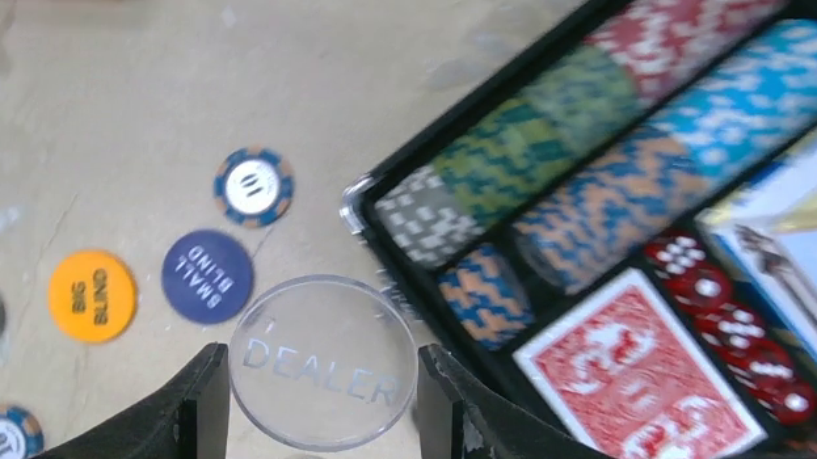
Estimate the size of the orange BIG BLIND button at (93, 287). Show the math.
Actual size ≈ 4.8 cm
Opposite edges: (93, 251), (93, 342)
Apparent size = 342 − 251 = 91 px
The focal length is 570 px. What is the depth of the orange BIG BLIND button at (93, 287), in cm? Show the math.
Distance from the camera = focal length × actual size ÷ apparent size = 570 × 4.8 ÷ 91 = 30.1 cm
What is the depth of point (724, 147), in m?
0.219
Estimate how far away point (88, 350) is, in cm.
30.2
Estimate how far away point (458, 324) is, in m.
0.236
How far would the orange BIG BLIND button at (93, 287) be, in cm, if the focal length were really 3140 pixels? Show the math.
Distance from the camera = focal length × actual size ÷ apparent size = 3140 × 4.8 ÷ 91 = 165.6 cm
